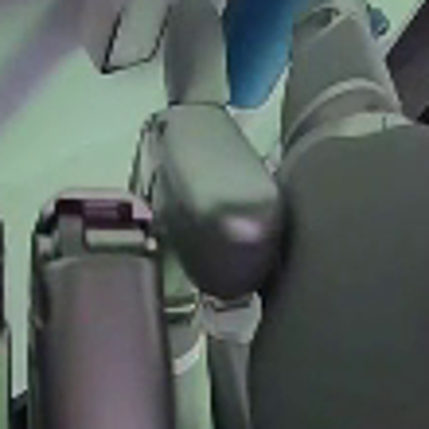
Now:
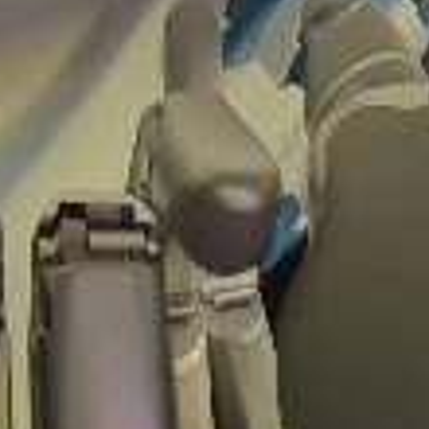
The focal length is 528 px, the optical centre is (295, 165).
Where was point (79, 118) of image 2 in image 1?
out of view
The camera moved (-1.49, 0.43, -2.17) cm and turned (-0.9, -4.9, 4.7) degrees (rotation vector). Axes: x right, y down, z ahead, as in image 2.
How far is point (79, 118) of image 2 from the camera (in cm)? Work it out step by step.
Same point in image 1: out of view, so can't triangulate
Estimated depth: about 14.4 cm
